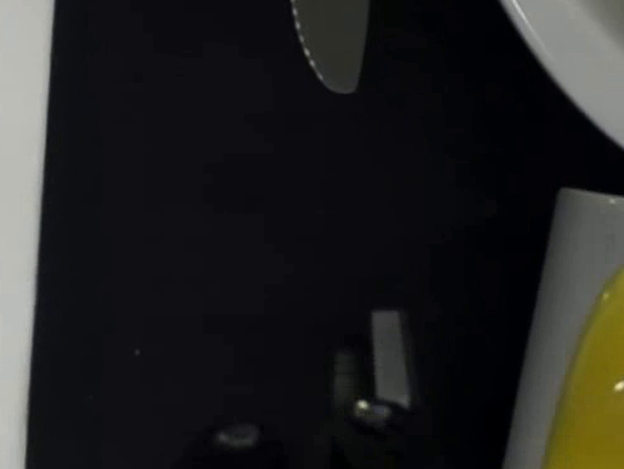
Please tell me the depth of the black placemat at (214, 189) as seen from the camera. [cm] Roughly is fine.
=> Roughly 20 cm.
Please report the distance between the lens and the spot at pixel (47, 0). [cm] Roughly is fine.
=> It's roughly 18 cm from the lens.
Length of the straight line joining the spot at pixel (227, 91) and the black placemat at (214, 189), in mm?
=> 23 mm or so.
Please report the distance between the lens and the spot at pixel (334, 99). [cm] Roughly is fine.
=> It's roughly 21 cm from the lens.
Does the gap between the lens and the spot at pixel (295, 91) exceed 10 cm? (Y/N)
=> Y
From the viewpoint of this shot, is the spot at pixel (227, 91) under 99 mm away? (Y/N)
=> N
